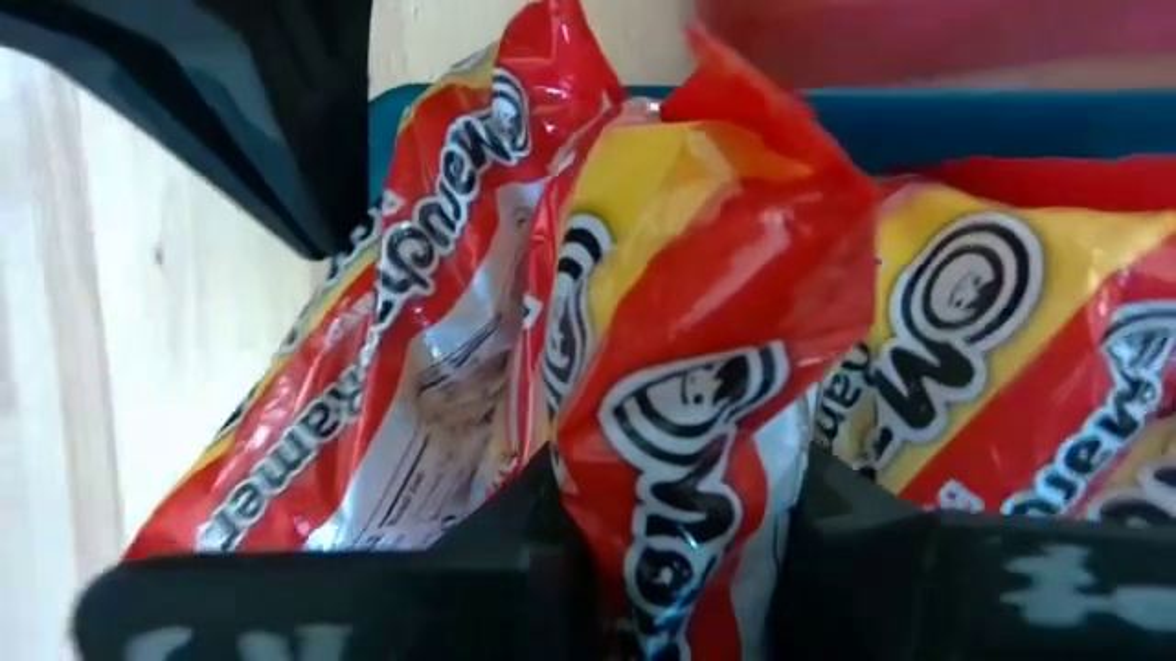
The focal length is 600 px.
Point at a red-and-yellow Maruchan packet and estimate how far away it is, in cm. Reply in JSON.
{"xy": [712, 199], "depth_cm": 6.6}
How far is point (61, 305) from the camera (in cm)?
22.0
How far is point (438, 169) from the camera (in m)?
0.106
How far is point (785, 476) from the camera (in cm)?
7.0
